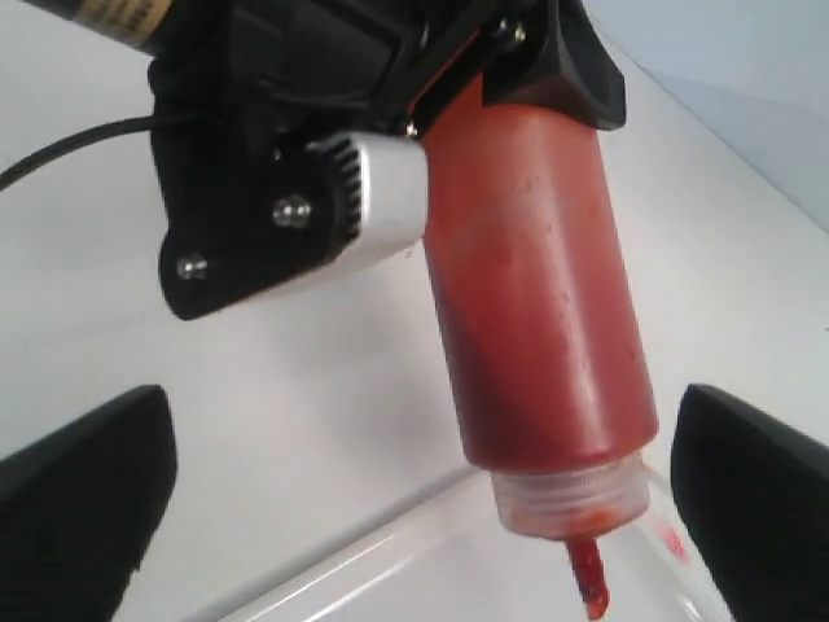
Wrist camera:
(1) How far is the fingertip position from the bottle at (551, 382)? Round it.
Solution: 2 inches
